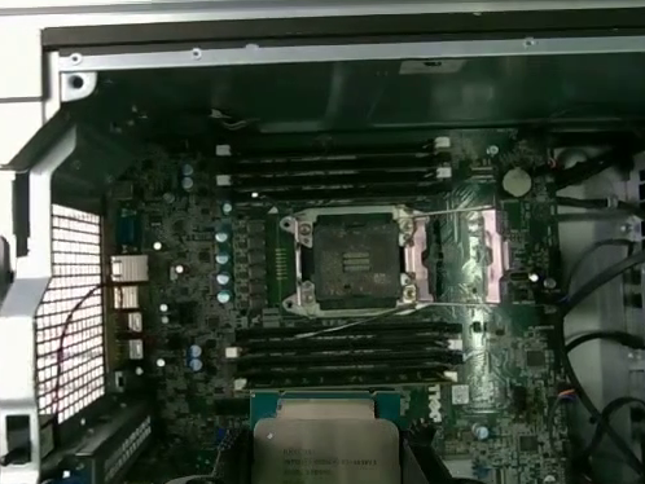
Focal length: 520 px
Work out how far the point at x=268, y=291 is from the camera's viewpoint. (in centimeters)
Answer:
35.4 centimeters
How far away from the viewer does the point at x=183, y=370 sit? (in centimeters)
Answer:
34.9 centimeters
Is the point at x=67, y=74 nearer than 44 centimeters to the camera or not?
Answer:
yes
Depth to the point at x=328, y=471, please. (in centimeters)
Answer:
14.8 centimeters
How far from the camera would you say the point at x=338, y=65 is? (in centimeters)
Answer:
22.1 centimeters
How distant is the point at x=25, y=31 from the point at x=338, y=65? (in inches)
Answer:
5.1 inches
